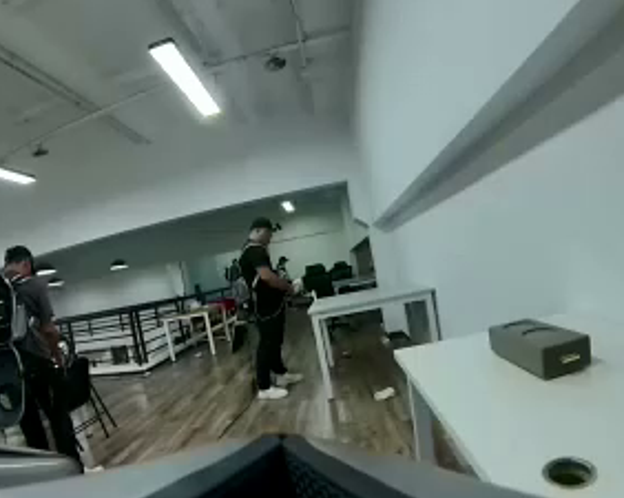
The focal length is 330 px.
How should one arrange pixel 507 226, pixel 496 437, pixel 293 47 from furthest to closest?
1. pixel 293 47
2. pixel 507 226
3. pixel 496 437

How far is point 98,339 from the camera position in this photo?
4.69 m

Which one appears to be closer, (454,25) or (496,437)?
(496,437)

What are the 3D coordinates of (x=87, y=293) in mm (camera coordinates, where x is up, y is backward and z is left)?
(-712, -4872, 3754)

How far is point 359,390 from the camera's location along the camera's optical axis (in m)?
2.74

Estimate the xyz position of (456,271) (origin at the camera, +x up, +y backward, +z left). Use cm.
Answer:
(-13.6, -208.1, -93.7)

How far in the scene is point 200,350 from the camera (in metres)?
5.44

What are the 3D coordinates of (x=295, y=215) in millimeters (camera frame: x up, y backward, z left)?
(557, -5547, 275)

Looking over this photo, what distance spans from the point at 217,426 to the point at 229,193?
10.278ft

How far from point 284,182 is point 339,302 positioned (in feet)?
7.36

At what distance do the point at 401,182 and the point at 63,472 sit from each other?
8.371ft

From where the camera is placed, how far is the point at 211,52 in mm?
3008

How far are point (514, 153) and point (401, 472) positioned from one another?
1.43 metres

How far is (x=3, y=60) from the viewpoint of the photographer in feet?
7.28

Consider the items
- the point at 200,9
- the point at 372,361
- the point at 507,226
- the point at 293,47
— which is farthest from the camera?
the point at 372,361

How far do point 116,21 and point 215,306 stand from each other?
4008 mm

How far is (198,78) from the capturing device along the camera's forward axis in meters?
2.73

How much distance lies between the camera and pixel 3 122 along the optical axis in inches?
123.09

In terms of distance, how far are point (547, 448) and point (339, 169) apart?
447.5 cm

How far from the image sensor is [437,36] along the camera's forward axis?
4.258ft

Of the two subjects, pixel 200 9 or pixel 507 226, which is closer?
pixel 507 226

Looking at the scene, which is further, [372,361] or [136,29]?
[372,361]

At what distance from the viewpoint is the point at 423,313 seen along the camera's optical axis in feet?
9.59
